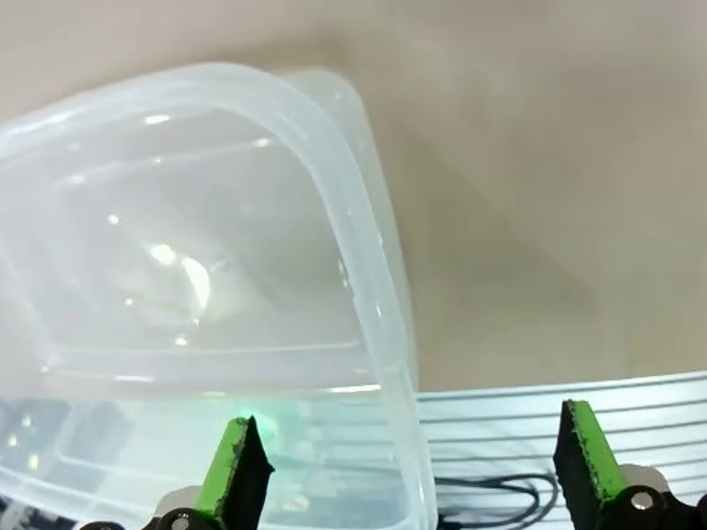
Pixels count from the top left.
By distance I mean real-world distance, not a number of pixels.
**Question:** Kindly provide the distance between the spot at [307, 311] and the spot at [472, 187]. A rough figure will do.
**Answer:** The distance is about 11 cm.

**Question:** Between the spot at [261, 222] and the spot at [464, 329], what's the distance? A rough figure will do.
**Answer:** Roughly 11 cm in a straight line.

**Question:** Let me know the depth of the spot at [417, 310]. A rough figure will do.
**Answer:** 25 cm, roughly.

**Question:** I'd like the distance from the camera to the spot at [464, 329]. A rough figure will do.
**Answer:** Estimated at 25 cm.

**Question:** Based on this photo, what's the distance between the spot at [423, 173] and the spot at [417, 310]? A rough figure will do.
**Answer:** Best guess: 7 cm.

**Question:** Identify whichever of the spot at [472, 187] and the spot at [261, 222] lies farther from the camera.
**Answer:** The spot at [261, 222], I'd say.

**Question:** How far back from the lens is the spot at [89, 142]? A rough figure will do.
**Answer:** Close to 25 cm.

